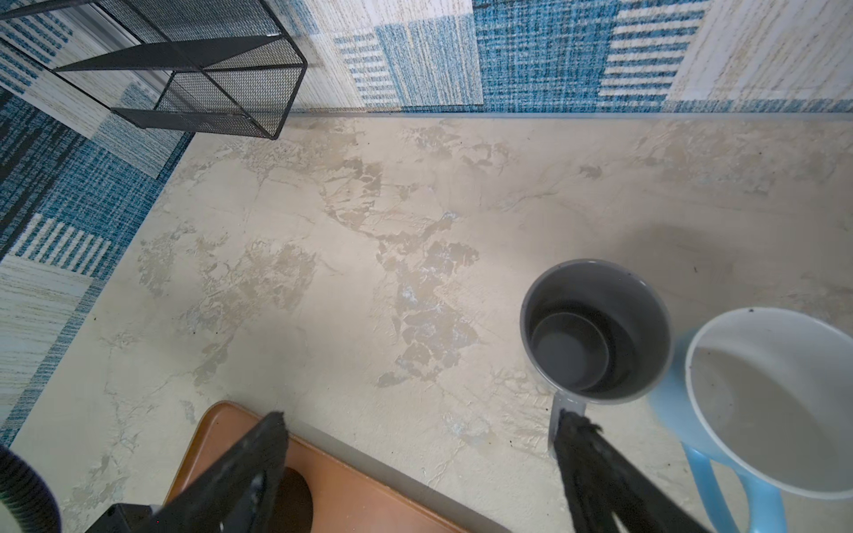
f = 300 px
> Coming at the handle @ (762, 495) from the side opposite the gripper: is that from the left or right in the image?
right
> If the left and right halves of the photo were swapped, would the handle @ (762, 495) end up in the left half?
yes
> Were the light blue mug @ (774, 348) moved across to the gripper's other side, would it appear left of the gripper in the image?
yes
